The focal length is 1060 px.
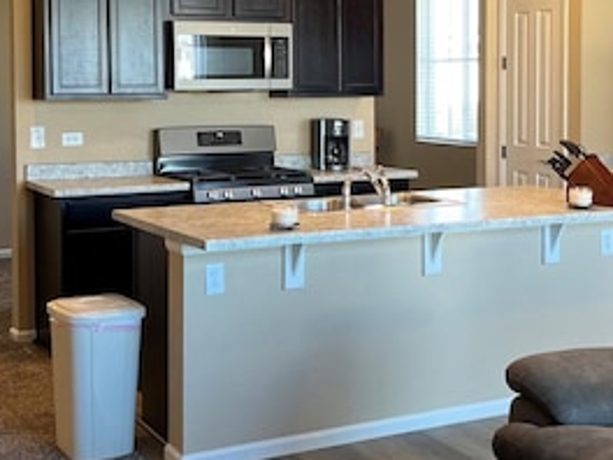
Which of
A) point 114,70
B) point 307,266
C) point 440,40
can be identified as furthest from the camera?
point 440,40

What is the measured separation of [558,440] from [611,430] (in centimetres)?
17

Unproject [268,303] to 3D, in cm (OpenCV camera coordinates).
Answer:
(-15, 28, 425)

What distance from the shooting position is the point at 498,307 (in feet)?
15.6

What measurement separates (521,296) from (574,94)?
7.97 feet

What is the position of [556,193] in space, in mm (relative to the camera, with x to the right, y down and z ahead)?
(1223, -175, 5107)

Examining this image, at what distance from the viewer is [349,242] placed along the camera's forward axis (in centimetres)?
431

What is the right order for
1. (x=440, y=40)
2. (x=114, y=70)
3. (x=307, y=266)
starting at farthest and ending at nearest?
(x=440, y=40)
(x=114, y=70)
(x=307, y=266)

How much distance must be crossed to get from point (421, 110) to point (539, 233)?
5.21 metres

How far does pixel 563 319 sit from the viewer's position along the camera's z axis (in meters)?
4.90

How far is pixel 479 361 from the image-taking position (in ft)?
15.5

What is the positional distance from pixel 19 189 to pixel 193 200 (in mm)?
1034

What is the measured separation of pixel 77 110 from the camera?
6305mm

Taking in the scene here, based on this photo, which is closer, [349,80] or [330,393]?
[330,393]

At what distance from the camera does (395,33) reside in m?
9.77

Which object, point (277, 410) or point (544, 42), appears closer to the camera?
point (277, 410)

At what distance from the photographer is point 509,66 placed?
7388 millimetres

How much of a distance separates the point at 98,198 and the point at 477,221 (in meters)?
2.32

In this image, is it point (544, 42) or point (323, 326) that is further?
point (544, 42)

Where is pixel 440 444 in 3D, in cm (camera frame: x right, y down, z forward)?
(55, 87, 443)

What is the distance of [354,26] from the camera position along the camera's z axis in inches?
265

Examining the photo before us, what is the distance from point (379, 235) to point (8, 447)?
69.3 inches

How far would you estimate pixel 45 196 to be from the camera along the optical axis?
588 cm
